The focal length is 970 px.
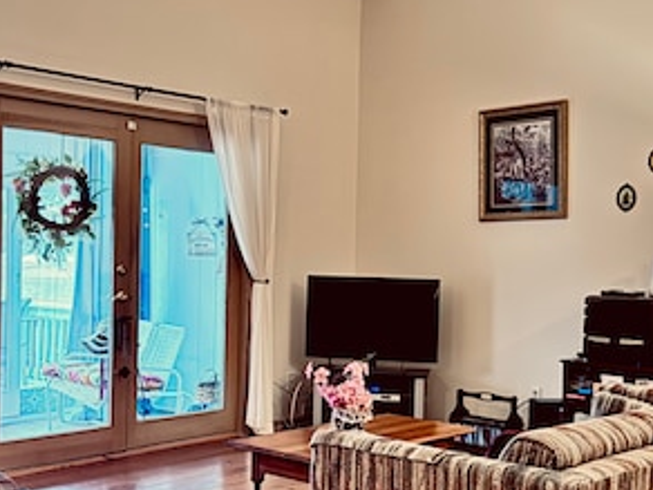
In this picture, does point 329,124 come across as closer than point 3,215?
No

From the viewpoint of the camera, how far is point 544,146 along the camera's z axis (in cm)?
635

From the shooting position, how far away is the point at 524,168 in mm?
6435

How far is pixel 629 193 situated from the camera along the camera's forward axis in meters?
5.95

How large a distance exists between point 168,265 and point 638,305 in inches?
113

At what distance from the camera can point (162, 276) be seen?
6197 mm

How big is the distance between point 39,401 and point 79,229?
3.36 feet

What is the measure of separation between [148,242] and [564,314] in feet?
8.81

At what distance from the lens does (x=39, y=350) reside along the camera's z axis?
5.55 m

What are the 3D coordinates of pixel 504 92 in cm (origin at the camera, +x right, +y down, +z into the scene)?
(119, -101, 659)

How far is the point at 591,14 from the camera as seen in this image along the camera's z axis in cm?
615

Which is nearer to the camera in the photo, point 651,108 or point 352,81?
point 651,108

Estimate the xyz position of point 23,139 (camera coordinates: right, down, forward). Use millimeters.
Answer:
(-1699, -586, 5475)

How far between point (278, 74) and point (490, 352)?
7.90 ft

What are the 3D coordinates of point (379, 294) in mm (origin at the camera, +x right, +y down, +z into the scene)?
(360, 341, 6693)

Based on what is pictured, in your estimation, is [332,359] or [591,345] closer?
[591,345]

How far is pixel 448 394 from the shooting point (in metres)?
6.86

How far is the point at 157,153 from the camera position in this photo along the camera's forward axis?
20.3 feet

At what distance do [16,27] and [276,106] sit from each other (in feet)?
6.44

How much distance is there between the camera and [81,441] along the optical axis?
18.9 feet

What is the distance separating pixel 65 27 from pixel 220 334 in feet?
7.27
